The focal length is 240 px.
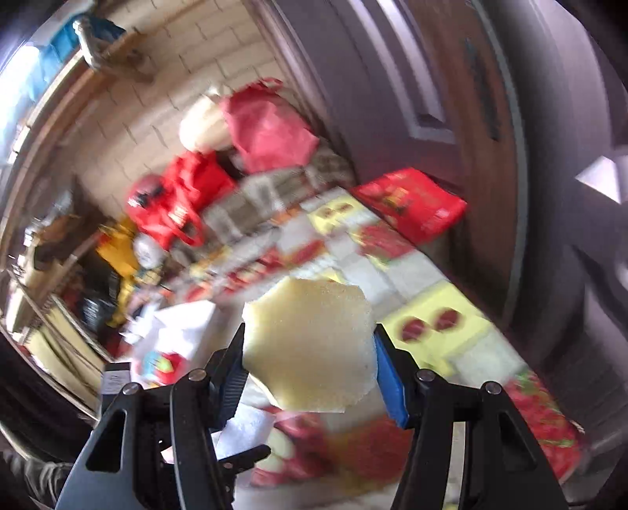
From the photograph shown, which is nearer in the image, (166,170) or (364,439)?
(364,439)

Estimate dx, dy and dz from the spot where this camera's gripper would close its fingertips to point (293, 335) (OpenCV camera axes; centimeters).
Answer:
(-0.9, -0.7, -3.0)

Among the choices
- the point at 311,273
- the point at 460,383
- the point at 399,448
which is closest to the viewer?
the point at 399,448

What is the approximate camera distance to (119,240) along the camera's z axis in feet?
2.88

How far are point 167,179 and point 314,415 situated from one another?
945 millimetres

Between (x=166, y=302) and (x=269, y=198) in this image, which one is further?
(x=269, y=198)

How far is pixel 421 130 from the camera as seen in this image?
0.57 metres

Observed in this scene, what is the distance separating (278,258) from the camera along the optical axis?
22.66 inches

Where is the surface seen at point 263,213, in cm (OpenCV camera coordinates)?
(-17.4, -18.8, 84.8)

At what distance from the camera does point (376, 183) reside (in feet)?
2.65

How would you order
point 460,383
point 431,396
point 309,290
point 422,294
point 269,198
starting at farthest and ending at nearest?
point 269,198 > point 422,294 > point 460,383 > point 309,290 > point 431,396

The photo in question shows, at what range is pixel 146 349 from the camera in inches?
19.68

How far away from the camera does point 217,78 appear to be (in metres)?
0.81

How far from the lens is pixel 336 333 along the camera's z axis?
4.04 inches

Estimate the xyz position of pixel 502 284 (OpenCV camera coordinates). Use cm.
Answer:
(37.0, 3.6, 35.9)

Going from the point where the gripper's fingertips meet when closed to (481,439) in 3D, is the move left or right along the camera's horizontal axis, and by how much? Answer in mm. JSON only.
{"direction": "right", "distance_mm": 51}

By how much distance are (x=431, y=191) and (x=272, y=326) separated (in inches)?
28.21

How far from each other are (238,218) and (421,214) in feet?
2.04

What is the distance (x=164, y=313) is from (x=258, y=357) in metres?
0.59

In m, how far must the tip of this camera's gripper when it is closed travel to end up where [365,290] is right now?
0.26

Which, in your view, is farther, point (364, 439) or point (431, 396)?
point (364, 439)

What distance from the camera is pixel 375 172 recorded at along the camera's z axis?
32.01 inches

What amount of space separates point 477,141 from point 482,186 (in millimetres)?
77

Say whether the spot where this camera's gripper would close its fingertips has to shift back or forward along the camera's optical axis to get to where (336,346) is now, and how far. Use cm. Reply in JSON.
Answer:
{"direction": "back", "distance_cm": 3.0}

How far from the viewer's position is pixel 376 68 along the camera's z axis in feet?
1.81

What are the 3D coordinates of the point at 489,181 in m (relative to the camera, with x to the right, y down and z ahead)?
(0.274, -0.130, 0.283)

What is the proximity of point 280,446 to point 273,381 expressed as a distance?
0.23 meters
